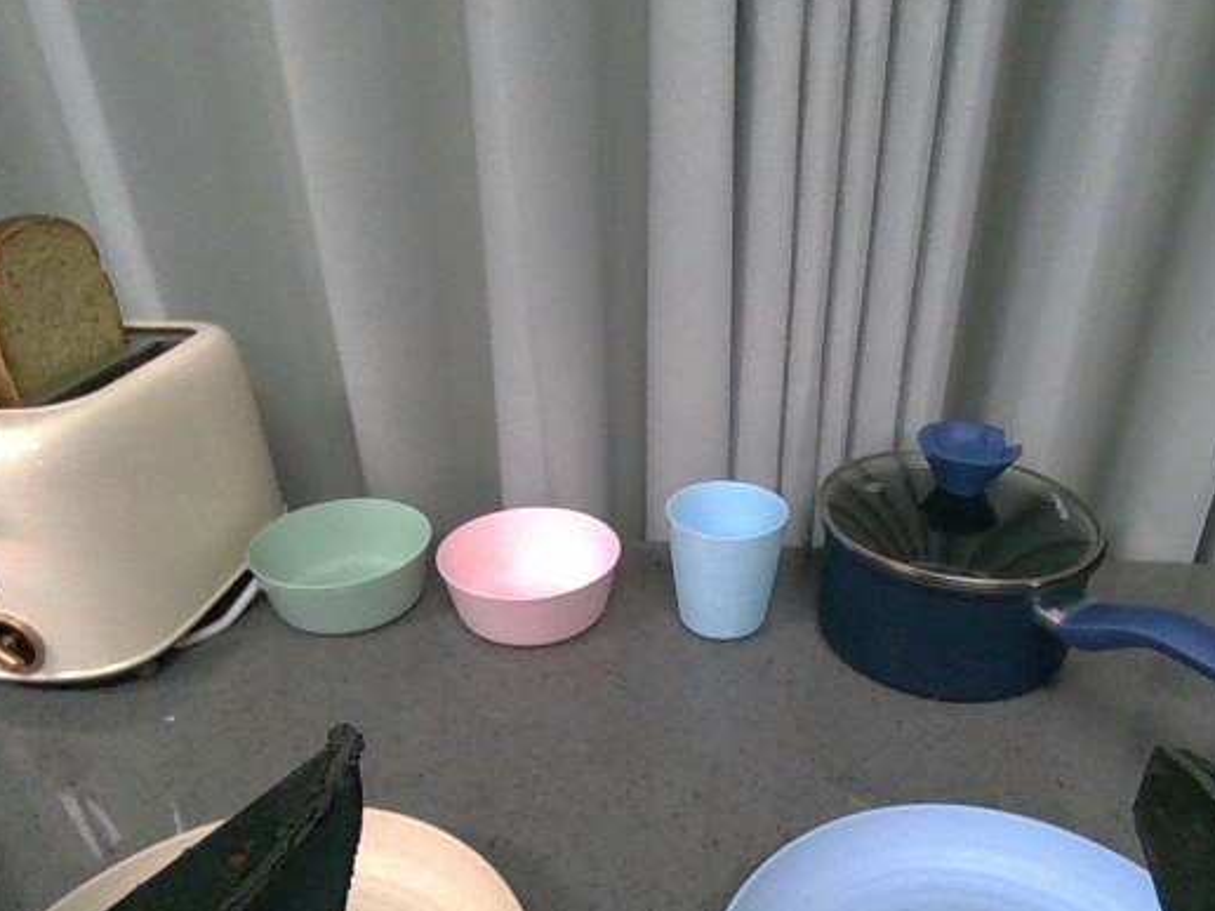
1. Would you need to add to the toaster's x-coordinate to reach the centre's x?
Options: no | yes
yes
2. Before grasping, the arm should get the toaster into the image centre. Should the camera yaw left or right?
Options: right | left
left
